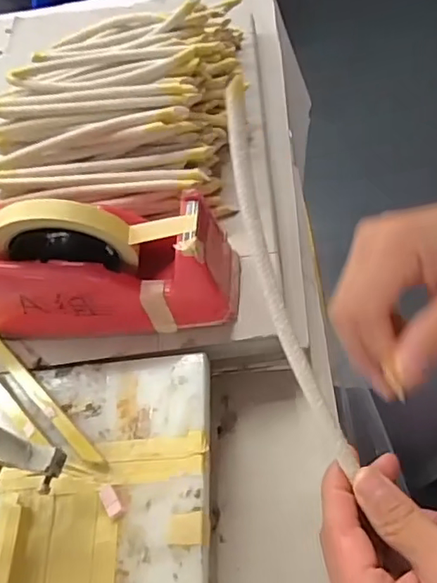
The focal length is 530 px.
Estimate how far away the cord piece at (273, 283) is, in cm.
26.6
